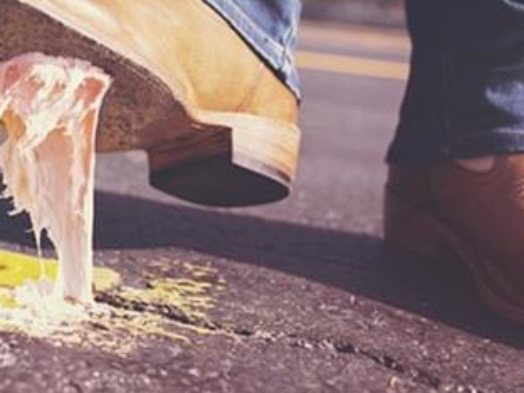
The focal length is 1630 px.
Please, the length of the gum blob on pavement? 6.6 inches.
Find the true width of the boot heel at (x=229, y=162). 2.6 inches.
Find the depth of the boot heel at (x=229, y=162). 44.6 inches.
